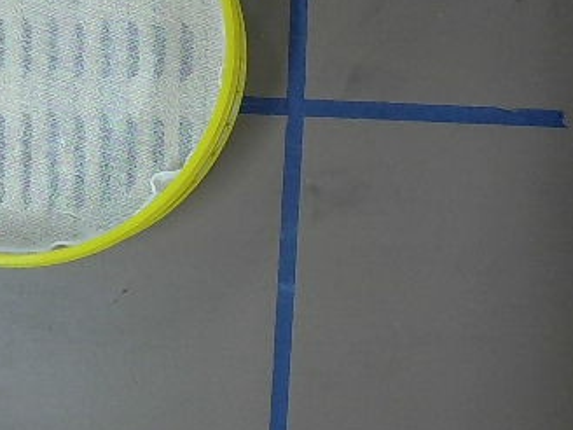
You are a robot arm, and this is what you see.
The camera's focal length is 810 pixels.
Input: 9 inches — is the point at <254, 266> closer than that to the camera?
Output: Nope.
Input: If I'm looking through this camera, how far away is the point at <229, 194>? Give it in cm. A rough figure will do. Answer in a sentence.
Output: Along the camera's viewing axis, the point at <229, 194> is 46 centimetres out.
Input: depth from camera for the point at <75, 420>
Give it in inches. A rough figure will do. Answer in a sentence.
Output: The point at <75, 420> lies at roughly 19 inches from the camera.
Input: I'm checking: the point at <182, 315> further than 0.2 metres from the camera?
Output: Yep.
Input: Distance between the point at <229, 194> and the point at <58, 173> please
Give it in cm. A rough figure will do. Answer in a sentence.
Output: A straight line from the point at <229, 194> to the point at <58, 173> would be 10 centimetres long.
